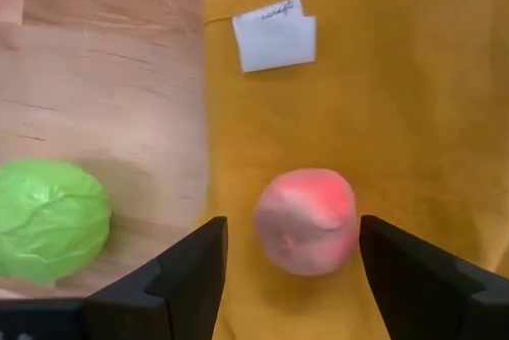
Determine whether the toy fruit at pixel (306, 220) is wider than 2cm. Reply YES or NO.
YES
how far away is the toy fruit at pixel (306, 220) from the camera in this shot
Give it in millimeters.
90mm
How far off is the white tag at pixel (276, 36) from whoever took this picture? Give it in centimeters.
10.8cm
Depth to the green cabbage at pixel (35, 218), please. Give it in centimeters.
11.3cm
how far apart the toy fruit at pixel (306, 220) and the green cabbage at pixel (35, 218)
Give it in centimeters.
9.4cm
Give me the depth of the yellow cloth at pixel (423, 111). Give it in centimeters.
9.7cm
